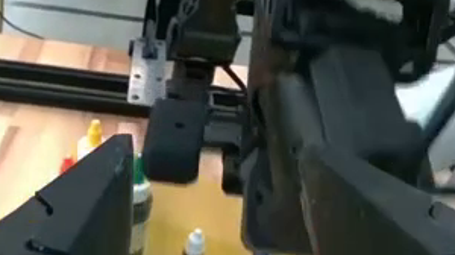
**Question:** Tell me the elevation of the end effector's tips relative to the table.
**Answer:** I'd estimate 31.6 cm.

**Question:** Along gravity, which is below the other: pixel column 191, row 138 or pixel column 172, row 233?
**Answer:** It's pixel column 172, row 233.

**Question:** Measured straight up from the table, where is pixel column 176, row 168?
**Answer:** Its height is 17.0 cm.

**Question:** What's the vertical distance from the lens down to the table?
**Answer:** It's 38.7 cm up.

